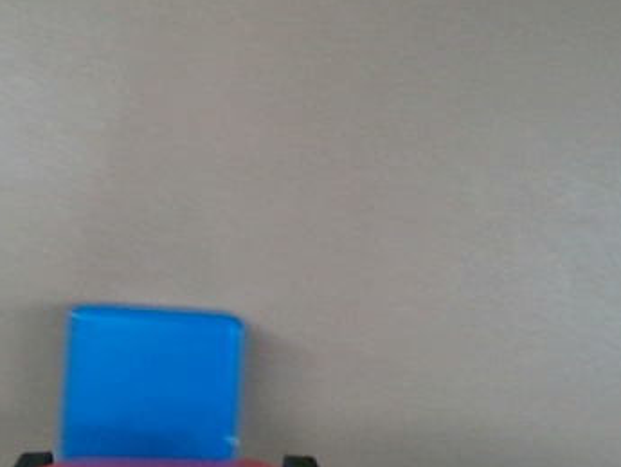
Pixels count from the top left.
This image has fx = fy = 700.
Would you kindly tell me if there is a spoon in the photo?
No, there is no spoon in the photo.
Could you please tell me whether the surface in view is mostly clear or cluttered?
Mostly clear
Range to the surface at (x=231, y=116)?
25.0 centimetres
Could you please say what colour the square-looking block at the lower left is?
The square-looking block is blue.
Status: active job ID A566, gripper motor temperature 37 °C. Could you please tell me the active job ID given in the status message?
The active job ID is A566.
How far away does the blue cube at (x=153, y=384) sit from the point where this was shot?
19.9 centimetres
